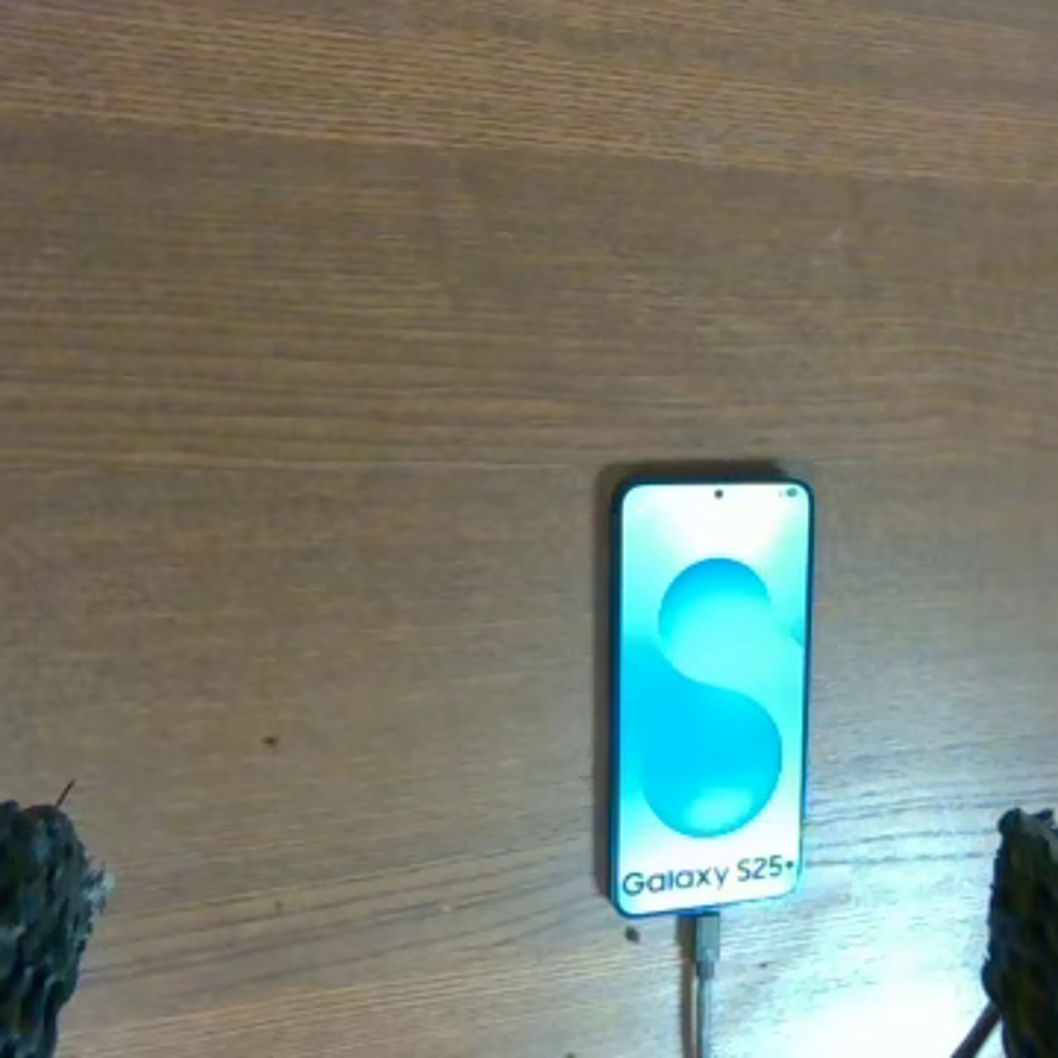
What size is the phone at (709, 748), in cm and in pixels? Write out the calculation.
Physical size ≈ 15.7 cm
Endpoints: (708, 907), (713, 481)
Size in pixels = sqrt((713 - 708)^2 + (907 - 481)^2) = 426 px
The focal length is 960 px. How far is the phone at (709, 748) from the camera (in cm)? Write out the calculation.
Depth = focal length * physical size / size in pixels = 960 * 15.7 / 426 = 35.4 cm
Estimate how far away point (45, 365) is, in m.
0.282
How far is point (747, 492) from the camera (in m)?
0.338
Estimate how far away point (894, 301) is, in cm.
36.0
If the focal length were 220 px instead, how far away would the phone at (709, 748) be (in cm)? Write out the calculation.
Depth = focal length * physical size / size in pixels = 220 * 15.7 / 426 = 8.1 cm
